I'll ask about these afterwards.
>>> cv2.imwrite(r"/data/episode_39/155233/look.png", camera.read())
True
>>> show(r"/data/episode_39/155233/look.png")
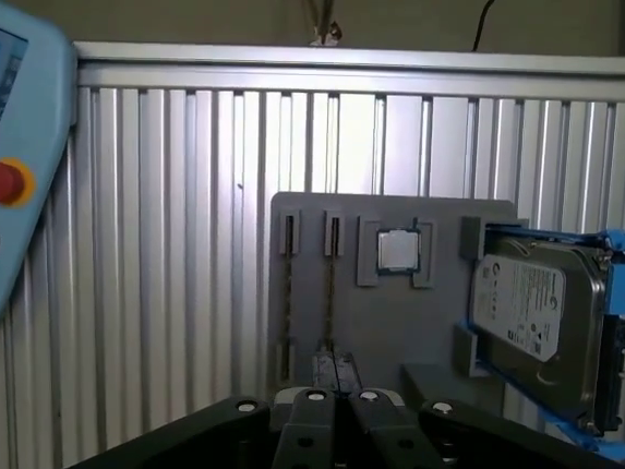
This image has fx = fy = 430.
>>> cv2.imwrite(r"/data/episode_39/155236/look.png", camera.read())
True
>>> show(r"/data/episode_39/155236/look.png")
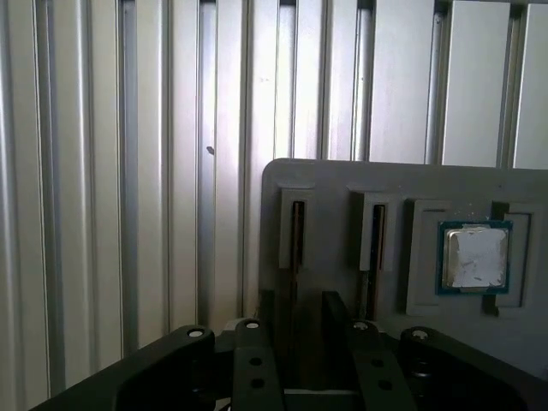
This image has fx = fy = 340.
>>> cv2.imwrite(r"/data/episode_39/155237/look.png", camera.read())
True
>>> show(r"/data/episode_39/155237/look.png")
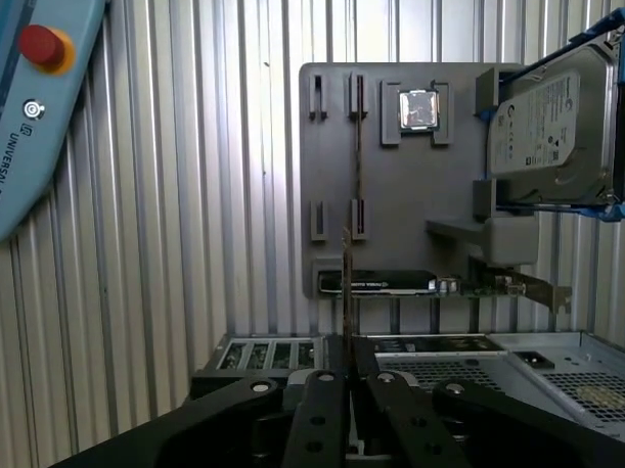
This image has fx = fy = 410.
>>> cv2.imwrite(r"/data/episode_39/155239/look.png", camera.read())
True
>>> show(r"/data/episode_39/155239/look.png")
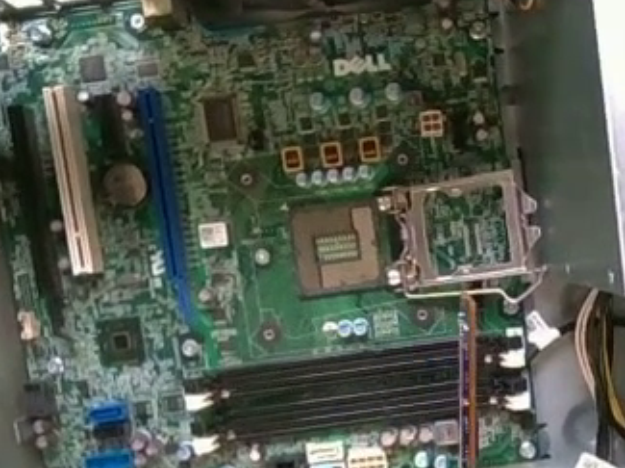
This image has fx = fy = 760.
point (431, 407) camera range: 358 millimetres
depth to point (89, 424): 382 millimetres
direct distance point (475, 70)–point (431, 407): 162 millimetres
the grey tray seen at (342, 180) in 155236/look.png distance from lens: 167 millimetres
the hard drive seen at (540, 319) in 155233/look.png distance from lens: 269 millimetres
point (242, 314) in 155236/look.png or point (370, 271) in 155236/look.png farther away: point (242, 314) in 155236/look.png
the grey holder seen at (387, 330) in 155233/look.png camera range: 369 millimetres
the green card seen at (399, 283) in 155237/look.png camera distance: 307 millimetres
